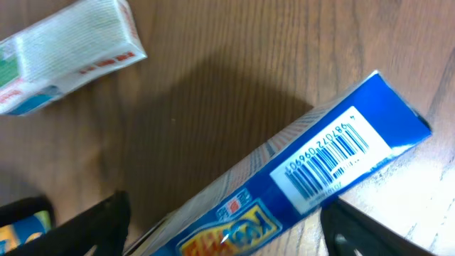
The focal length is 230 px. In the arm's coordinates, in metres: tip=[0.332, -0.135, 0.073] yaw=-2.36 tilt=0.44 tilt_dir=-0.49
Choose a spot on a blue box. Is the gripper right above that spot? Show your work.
Blue box: pixel (351, 135)
Going straight down, the gripper lands at: (224, 211)
Offset right in the image ~ 0.042 m
Offset up in the image ~ 0.033 m
Image right, in the arm's axes = (cos(yaw), sin(yaw)) = (cos(-2.36), sin(-2.36)) = (-0.710, -0.704)
Image up, in the arm's axes = (-sin(yaw), cos(yaw)) = (0.704, -0.710)
Move = offset right * image right + offset up * image up = 0.042 * (-0.710, -0.704) + 0.033 * (0.704, -0.710) = (-0.007, -0.053) m
New position = tip + move = (0.332, -0.135) + (-0.007, -0.053) = (0.325, -0.188) m
Length of the move = sqrt((-0.007)**2 + (-0.053)**2) = 0.053 m
Lined up (within 0.02 m)? 0.053 >= 0.02, so no
